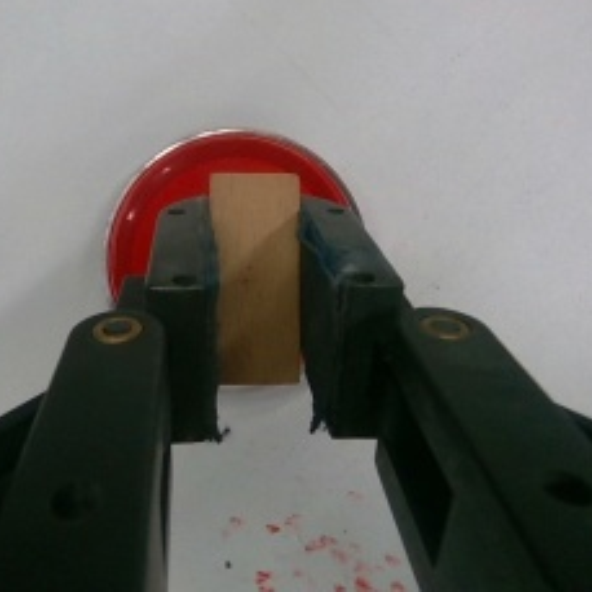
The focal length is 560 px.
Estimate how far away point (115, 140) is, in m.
0.191
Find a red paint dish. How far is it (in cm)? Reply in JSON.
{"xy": [171, 182], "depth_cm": 17.4}
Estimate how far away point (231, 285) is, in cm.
9.7
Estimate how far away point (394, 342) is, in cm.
7.4
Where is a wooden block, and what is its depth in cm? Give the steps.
Location: (254, 197)
Edges: (254, 174), (254, 383)
Apparent size = 383 - 174 = 209 px
Physical size ≈ 3.6 cm
Distance from the camera = focal length · physical size / apparent size = 560 · 3.6 / 209 = 9.6 cm
